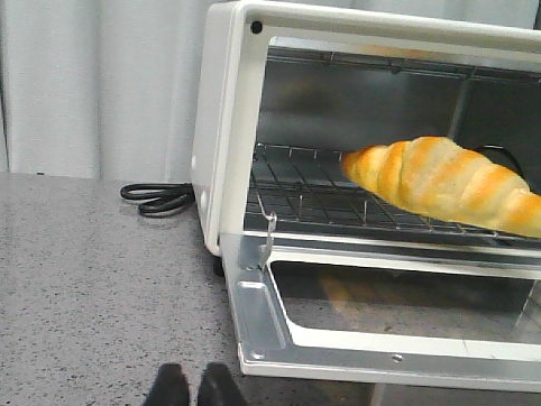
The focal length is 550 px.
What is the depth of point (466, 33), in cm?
36.1
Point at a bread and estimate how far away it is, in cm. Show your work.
Pixel: (428, 176)
Edge pixels: (442, 220), (460, 147)
Apparent size = √((460 − 442)² + (220 − 147)²) = 75 px
Physical size ≈ 5.4 cm
Distance from the camera = focal length × physical size / apparent size = 550 × 5.4 / 75 = 39.6 cm
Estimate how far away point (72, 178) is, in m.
0.653
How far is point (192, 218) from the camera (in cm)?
56.6
